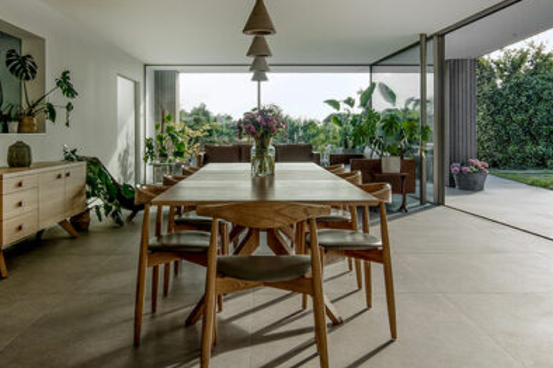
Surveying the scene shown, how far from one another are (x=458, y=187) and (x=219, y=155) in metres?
4.73

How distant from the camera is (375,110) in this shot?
29.1 ft

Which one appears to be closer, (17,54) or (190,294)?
(190,294)

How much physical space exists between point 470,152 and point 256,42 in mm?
7149

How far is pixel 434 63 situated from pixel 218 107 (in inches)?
203

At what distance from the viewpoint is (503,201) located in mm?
7370

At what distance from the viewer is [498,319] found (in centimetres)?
282

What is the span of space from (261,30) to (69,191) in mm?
2848

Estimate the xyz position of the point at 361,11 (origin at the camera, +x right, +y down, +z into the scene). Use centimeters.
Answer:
(104, -214, 559)

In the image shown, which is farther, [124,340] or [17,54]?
[17,54]

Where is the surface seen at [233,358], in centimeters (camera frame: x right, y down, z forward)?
(-21, 80, 235)

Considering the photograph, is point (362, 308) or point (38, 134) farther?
point (38, 134)

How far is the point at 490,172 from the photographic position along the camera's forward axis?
11.8 metres

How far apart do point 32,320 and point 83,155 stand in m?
3.90

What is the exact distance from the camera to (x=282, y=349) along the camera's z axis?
2457 mm

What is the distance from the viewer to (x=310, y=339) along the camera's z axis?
8.41 ft

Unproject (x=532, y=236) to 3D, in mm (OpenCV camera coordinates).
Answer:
(2576, 489, 4960)

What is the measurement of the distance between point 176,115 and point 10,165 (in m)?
6.62

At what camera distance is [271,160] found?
3409 millimetres

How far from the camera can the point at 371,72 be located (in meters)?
9.95

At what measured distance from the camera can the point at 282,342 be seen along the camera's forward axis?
8.34 ft

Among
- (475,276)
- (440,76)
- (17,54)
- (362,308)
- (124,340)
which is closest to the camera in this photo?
(124,340)

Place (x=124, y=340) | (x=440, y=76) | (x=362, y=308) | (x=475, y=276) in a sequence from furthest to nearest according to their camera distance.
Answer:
(x=440, y=76) > (x=475, y=276) > (x=362, y=308) > (x=124, y=340)
